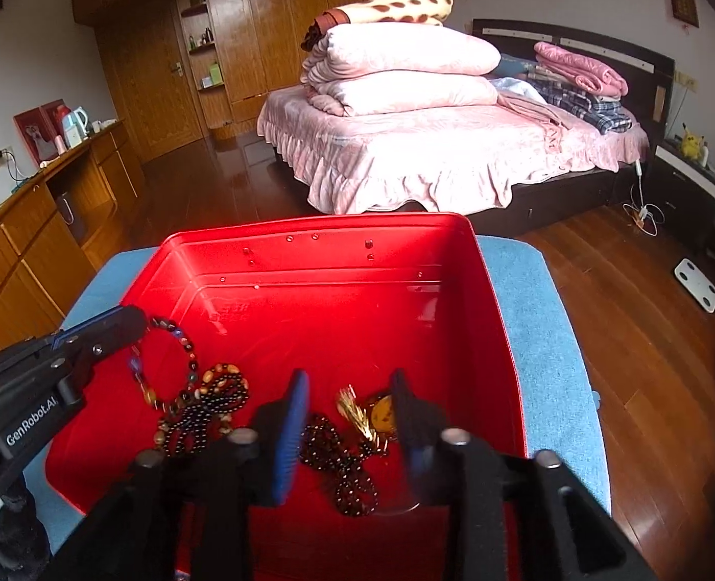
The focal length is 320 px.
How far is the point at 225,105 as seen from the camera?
8.777 ft

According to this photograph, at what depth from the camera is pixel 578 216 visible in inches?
48.06

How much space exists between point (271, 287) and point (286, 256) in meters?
0.039

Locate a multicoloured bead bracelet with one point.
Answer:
(163, 360)

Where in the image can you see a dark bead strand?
(205,417)

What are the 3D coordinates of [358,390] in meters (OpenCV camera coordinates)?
(0.001, 0.065, 0.198)

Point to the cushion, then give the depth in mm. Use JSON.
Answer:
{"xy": [546, 335], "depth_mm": 212}

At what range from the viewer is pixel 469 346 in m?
0.190

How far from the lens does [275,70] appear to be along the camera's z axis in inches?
98.25

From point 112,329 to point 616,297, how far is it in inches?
50.98

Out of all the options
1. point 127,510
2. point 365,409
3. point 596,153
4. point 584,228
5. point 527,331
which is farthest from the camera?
point 584,228

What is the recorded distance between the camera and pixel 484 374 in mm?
157

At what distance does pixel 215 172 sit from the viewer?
215.6 centimetres

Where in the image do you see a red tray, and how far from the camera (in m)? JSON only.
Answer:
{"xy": [495, 355], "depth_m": 0.142}

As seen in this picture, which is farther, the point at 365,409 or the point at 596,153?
the point at 596,153

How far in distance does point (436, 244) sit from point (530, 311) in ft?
0.318

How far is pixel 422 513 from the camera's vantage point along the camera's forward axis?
135 mm

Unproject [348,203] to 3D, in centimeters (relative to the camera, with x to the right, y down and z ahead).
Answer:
(-2.3, -22.7, 79.9)

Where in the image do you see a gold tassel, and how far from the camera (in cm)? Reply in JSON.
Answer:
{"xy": [356, 409], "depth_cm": 18.3}

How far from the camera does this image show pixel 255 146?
2.543 metres

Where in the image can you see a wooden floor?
[628, 299]

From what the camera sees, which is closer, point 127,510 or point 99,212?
point 127,510

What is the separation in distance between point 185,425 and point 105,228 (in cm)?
154.3
